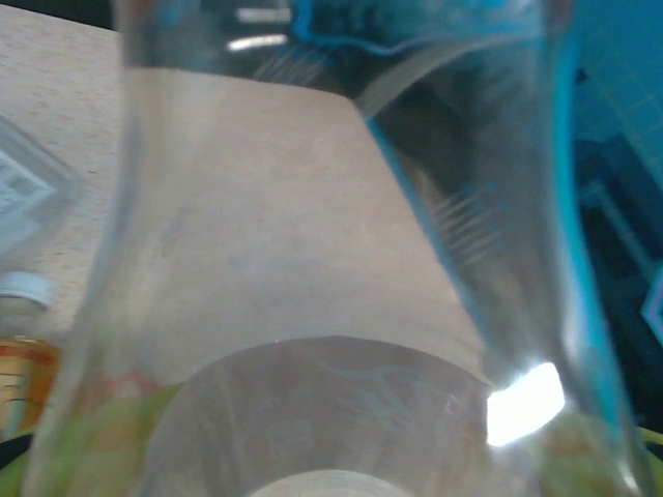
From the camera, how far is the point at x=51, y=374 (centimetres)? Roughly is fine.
22 cm.

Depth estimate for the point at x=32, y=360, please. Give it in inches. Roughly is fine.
8 in.

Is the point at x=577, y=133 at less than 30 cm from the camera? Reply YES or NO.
NO.

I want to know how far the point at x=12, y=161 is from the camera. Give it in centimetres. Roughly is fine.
26 cm.

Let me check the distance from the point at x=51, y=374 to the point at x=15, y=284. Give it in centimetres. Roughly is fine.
6 cm.

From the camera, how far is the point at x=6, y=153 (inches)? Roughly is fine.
10 in.

